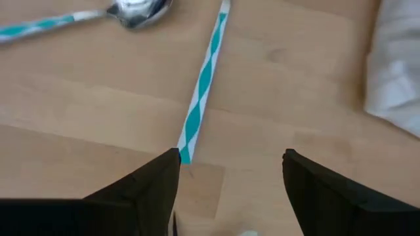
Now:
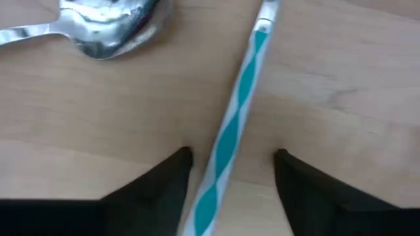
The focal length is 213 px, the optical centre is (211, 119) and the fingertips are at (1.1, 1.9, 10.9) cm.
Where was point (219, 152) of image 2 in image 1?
[200, 82]
